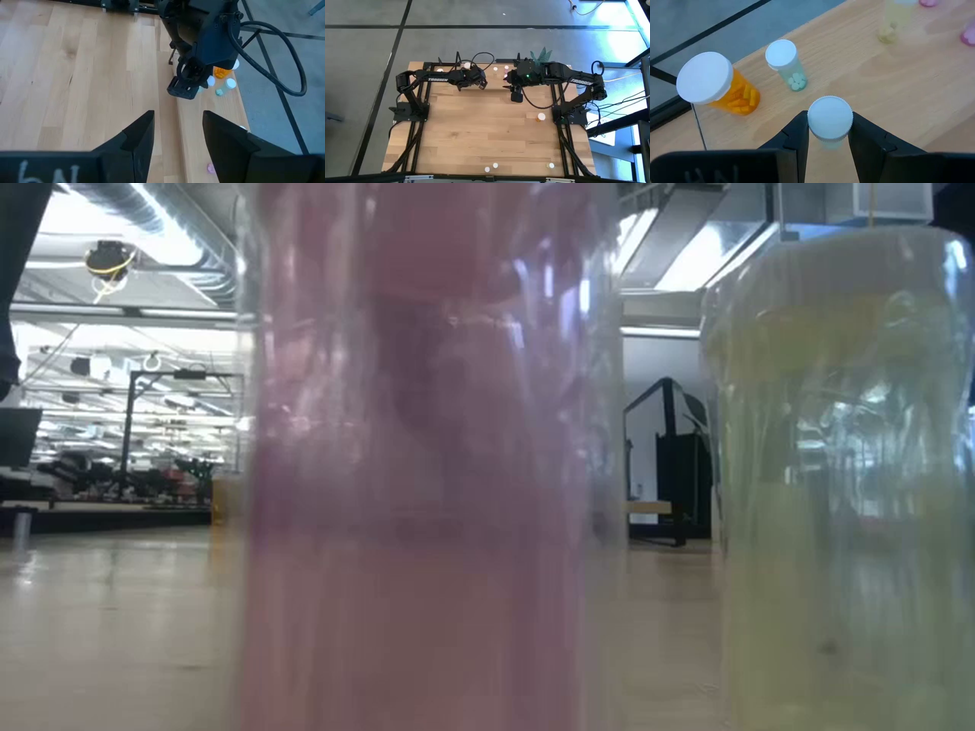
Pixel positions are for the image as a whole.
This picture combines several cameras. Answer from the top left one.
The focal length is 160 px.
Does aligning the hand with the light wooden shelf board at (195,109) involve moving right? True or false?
True.
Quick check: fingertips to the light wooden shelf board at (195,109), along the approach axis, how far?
0.288 meters forward.
